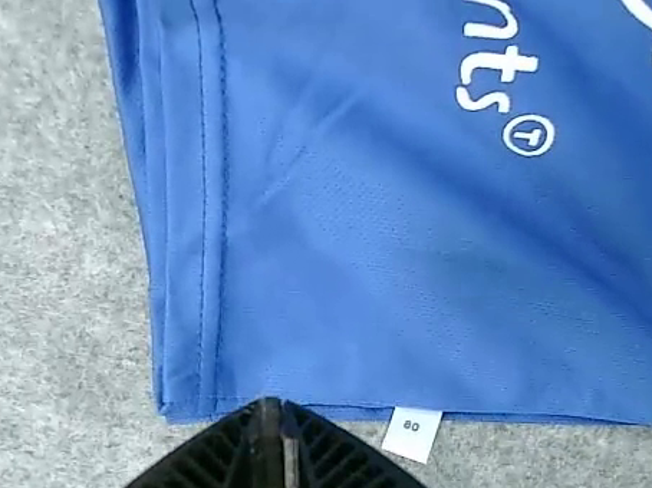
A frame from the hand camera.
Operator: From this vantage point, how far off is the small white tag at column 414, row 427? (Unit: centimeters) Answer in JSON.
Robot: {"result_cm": 20.7}
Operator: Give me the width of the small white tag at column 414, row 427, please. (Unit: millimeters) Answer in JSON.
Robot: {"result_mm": 15}
